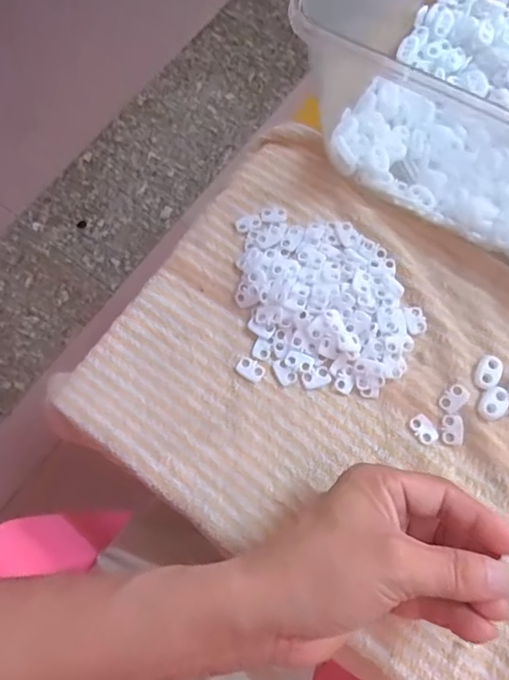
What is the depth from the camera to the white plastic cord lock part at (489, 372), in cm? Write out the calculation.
Edge pixels: (486, 354), (486, 390)
Real span parallel to the image plane ≈ 2.3 cm
Span in pixels = 390 - 354 = 36 px
Focal length ≈ 540 px
Depth = focal length · real span / span in pixels = 540 · 2.3 / 36 = 34.5 cm
